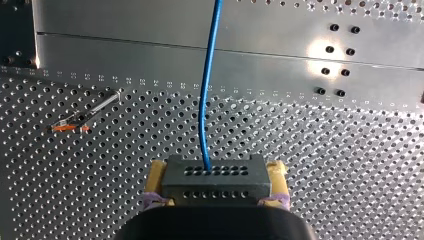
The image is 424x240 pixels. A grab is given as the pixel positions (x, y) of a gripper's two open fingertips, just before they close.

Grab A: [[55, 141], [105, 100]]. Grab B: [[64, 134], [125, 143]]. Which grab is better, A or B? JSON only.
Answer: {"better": "A", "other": "slips"}

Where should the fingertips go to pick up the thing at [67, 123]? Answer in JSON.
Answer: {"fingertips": [[47, 117], [110, 121]]}

